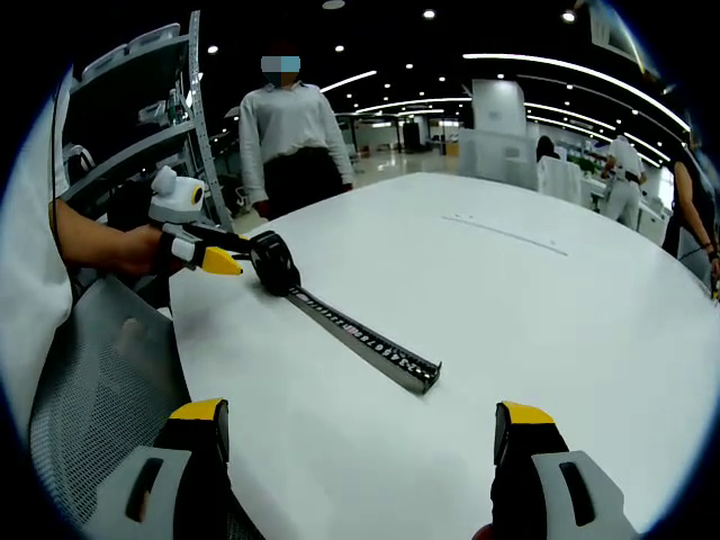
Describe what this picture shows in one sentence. A wide-angle view across a white table in an open office shows a partly extended tape measure held by a gripper at the left, with several people around and yellow-tipped gripper fingers in the foreground.
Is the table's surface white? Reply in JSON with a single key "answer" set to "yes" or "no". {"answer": "yes"}
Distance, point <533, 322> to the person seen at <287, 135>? ~1065 millimetres
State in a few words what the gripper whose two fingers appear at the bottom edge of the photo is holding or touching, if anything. Nothing.
